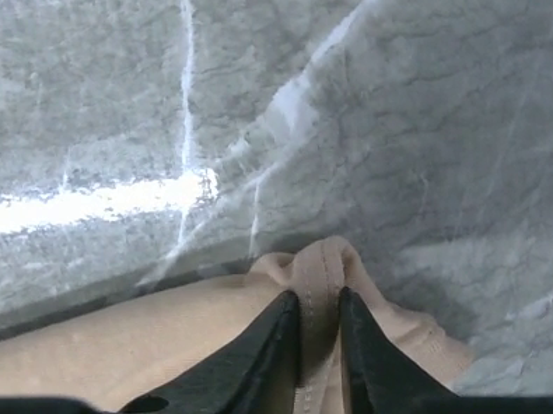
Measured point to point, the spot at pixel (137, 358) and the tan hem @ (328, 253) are 70 millimeters apart.
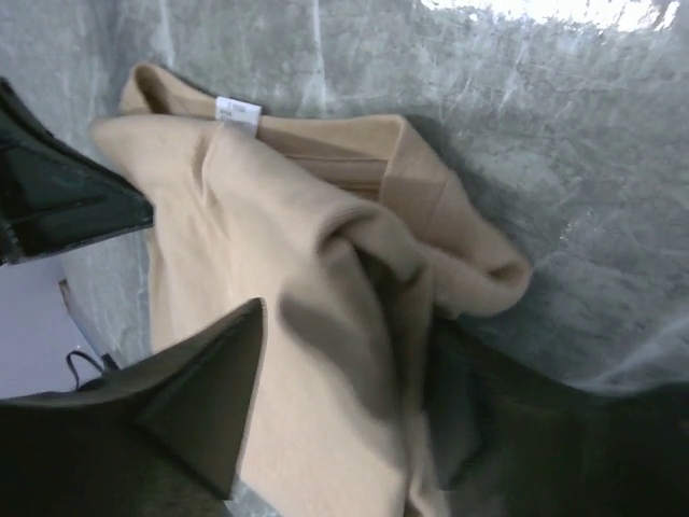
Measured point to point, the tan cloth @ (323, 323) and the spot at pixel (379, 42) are 87 millimeters apart.
